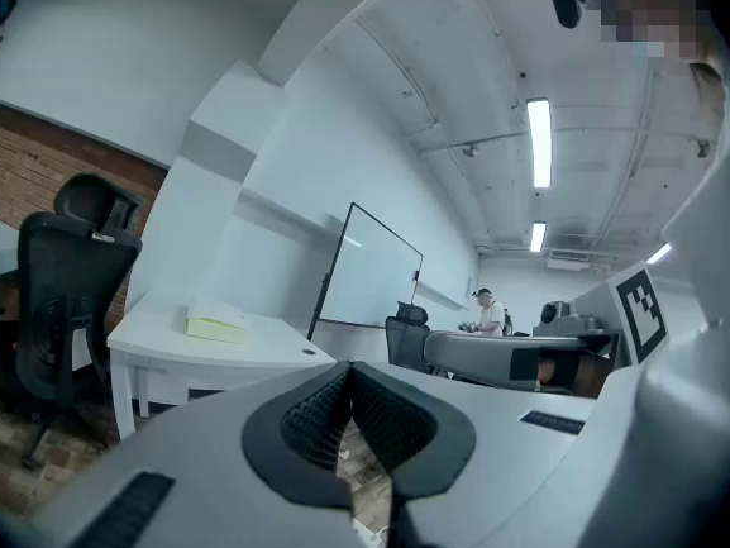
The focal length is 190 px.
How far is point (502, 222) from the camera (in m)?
3.068
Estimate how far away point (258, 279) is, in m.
1.253
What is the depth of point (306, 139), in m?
1.213
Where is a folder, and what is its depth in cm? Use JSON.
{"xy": [220, 324], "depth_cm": 57.8}
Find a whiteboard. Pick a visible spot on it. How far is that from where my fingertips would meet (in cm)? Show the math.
Where the fingertips would meet: at (359, 356), depth: about 11.0 cm
Whiteboard: at (371, 271), depth: about 153.9 cm
Forward = object depth - fingertip depth = 153.9 - 11.0 = 142.9 cm
Right of the fingertips: about 19.4 cm
Down from the fingertips: about -2.9 cm
Total distance = sqrt(forward^2 + right^2 + down^2) = sqrt(142.9^2 + 19.4^2 + (-2.9)^2) = 144.2 cm
